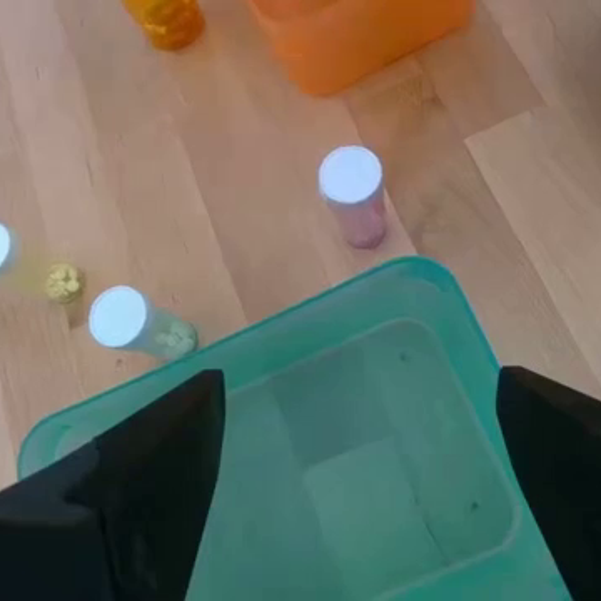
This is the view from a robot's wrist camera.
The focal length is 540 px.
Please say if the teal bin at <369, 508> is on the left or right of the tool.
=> right
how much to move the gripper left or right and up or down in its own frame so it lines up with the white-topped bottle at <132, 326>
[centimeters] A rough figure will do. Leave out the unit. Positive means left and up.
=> [9, -3]
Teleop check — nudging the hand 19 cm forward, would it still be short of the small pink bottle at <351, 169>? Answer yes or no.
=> no
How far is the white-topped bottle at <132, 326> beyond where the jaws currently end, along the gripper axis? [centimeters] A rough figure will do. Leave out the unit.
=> 11
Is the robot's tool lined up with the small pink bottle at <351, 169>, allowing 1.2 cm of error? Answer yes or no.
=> no
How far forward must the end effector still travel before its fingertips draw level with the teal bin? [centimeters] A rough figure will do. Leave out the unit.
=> 10
